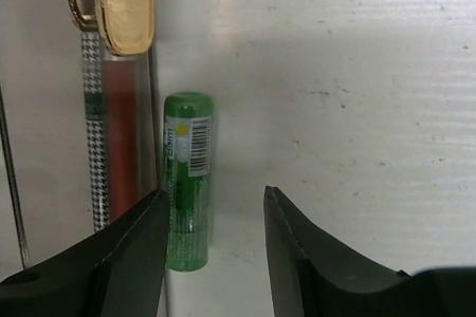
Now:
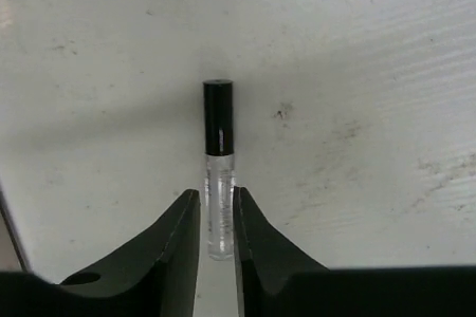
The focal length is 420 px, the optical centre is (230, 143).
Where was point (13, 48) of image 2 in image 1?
[252, 70]
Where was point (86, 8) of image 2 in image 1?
[390, 47]
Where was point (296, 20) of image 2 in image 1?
out of view
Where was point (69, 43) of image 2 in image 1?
[343, 87]
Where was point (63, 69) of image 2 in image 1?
[320, 117]
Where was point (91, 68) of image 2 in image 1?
[364, 127]
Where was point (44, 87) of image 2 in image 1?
[281, 133]
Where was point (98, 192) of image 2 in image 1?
hidden
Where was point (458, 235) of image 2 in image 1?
out of view
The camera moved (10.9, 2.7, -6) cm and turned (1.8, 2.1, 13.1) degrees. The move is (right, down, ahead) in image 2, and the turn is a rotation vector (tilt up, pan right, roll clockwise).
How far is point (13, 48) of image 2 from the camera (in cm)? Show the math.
Match in image 1: (252, 70)
Lens distortion: small
Corrected for the turn = (252, 70) rotated by (-1.8, -2.1, -13.1) degrees = (221, 82)
Disparity in x = 221 − 13 = 208 px
Pixels from centre = 221 − 230 = -9 px
Depth = (focal length × move right − pixels from centre × move ahead) ÷ disparity = (420 × 10.9 − (-9) × (-6)) ÷ 208 = (4578 − 54) ÷ 208 = 4524 ÷ 208 = 21.8 cm
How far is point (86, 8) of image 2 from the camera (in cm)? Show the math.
Match in image 1: (390, 47)
Lens distortion: small
Corrected for the turn = (390, 47) rotated by (-1.8, -2.1, -13.1) degrees = (348, 30)
Disparity in x = 348 − 86 = 262 px
Pixels from centre = 348 − 230 = 118 px
Depth = (focal length × move right − pixels from centre × move ahead) ÷ disparity = (420 × 10.9 − 118 × (-6)) ÷ 262 = (4578 − (-708)) ÷ 262 = 5286 ÷ 262 = 20.2 cm
